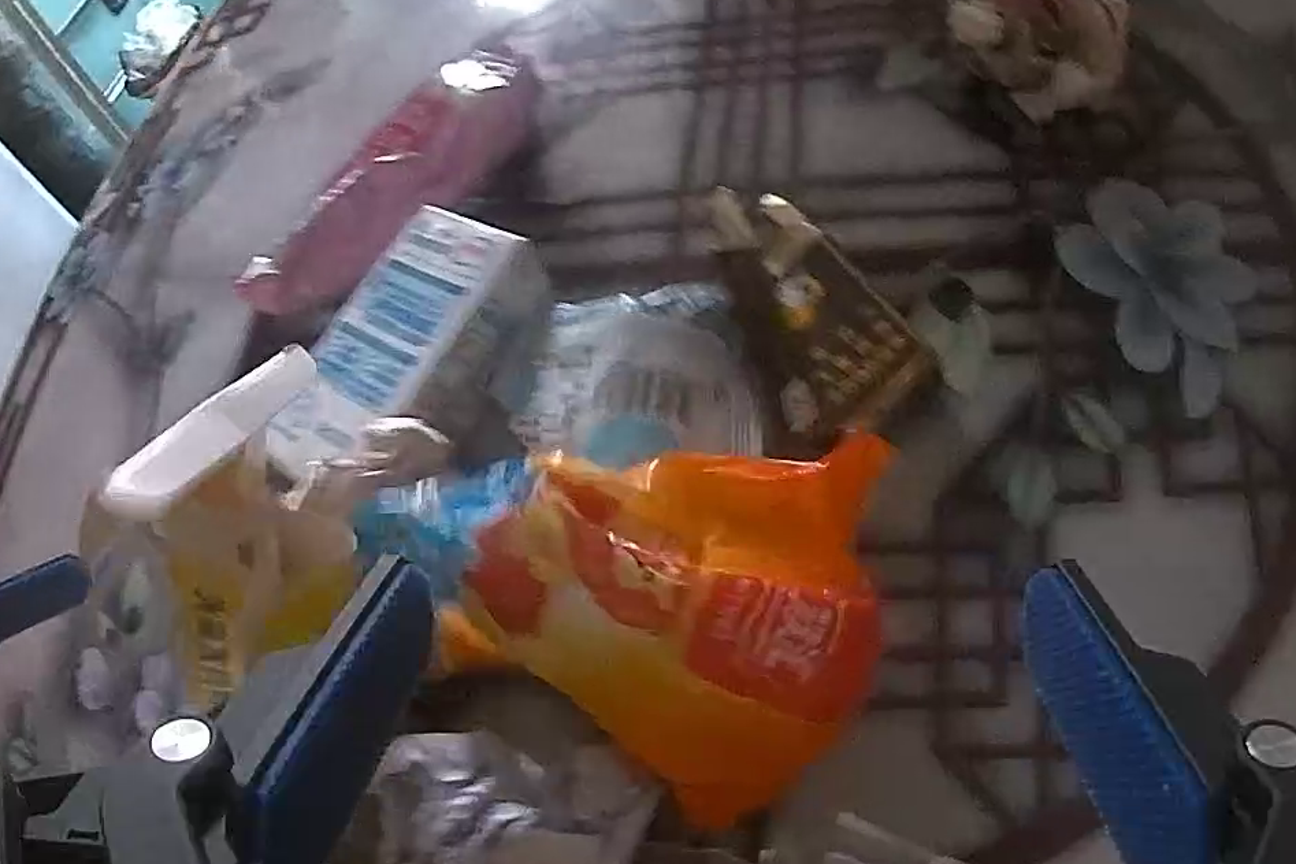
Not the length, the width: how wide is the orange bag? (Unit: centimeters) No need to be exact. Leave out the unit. 9
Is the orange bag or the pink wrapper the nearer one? orange bag
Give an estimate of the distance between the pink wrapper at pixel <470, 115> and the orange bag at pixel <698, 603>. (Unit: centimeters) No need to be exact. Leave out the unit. 22
